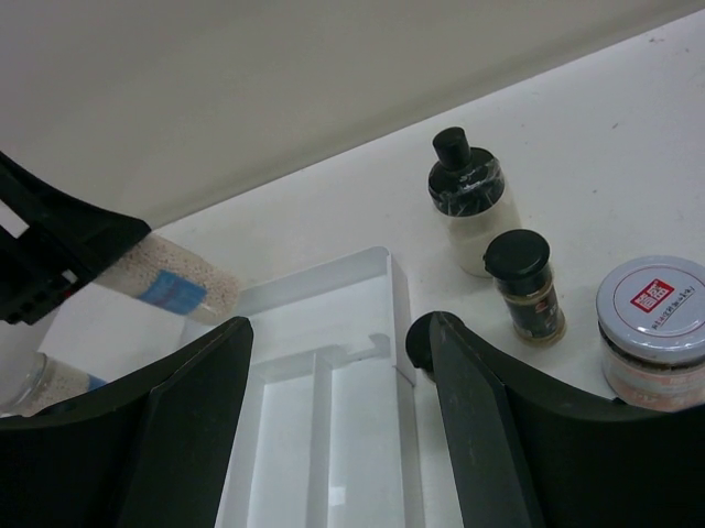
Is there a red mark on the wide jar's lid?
Yes, the lid has a red mark on it.

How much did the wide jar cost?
Can't tell from the photo

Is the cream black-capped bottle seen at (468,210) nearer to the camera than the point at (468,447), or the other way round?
the point at (468,447)

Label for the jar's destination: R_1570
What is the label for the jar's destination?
R_1570

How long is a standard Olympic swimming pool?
An Olympic swimming pool is 50 metres long.

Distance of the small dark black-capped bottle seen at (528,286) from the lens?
27.9 cm

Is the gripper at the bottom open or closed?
Open

